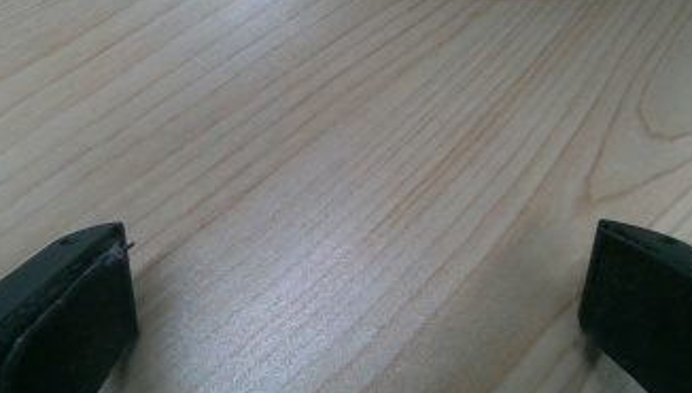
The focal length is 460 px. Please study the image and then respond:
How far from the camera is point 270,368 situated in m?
0.091

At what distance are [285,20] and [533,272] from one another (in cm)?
9.6

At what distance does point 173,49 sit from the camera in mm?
129

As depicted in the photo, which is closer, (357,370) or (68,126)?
(357,370)

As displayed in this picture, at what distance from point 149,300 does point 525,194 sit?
89 mm

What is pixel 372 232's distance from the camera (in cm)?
10.6

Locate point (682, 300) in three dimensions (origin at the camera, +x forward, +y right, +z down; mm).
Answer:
(65, 45, 14)

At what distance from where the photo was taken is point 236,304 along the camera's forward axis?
3.80 inches

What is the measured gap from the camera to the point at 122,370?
0.289 ft

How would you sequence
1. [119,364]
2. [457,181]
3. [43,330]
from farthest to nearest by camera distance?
1. [457,181]
2. [119,364]
3. [43,330]

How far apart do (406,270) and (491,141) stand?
0.137 feet

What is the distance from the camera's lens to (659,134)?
124 mm

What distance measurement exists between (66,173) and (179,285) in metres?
0.043

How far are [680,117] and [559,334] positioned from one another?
7.1cm

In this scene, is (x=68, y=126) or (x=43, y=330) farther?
(x=68, y=126)

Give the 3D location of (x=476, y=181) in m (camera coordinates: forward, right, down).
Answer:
(0.114, 0.031, -0.003)

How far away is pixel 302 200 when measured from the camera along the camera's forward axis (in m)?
0.109

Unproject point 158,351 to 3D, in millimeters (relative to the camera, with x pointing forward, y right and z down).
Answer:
(91, -39, 32)

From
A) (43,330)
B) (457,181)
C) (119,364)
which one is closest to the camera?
(43,330)

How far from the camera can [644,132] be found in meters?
0.124

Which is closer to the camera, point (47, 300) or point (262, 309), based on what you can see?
point (47, 300)

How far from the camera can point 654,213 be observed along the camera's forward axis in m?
0.113

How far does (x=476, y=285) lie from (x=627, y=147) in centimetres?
5.6
